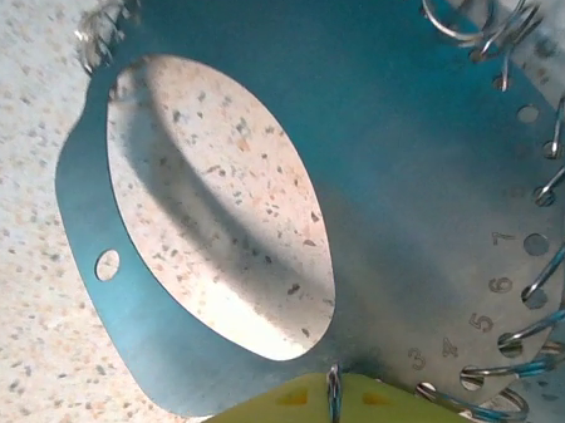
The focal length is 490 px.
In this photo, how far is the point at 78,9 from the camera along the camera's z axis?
20.2 cm

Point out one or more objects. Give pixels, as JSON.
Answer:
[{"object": "keyring", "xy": [430, 200]}]

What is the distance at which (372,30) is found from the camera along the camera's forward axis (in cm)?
13.6

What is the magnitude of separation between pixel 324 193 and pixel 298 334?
4.1cm

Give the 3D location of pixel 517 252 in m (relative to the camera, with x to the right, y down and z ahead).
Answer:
(0.056, 0.010, 0.112)

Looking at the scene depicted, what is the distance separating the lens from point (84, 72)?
0.196m

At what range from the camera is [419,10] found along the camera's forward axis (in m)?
0.130

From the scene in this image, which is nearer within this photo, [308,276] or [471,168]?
[471,168]

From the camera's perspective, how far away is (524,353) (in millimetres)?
110

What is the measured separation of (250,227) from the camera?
153 mm

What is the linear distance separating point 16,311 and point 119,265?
0.190 ft

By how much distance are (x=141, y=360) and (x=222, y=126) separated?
0.082 meters

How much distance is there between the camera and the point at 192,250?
163mm

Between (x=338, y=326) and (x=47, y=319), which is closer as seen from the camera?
(x=338, y=326)

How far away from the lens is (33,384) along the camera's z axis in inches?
7.63

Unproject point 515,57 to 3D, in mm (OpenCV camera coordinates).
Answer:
(59, -39, 120)

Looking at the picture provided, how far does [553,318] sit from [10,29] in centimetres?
23.5
